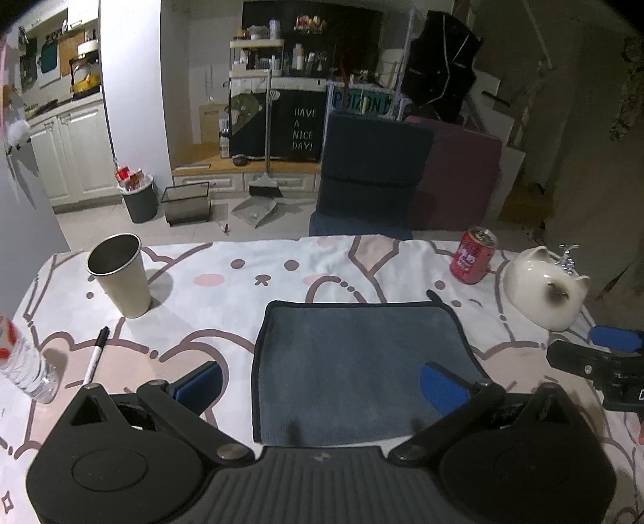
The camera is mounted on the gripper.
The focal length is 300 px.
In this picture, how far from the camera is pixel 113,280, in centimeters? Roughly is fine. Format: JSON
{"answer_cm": 31}
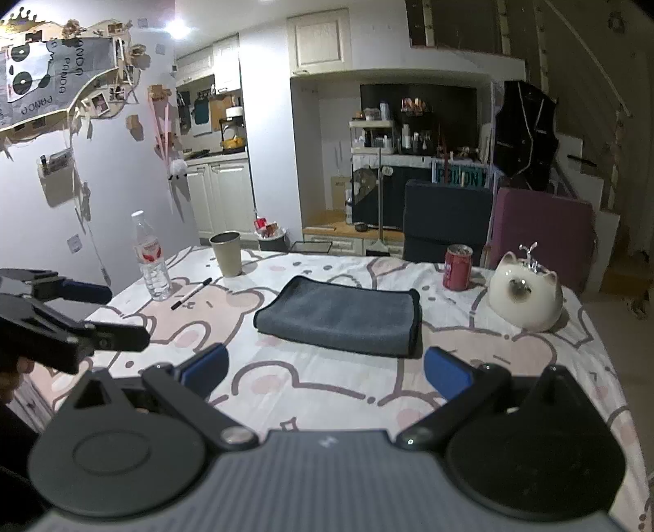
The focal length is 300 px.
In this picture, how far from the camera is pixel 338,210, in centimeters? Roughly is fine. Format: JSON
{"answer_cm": 284}
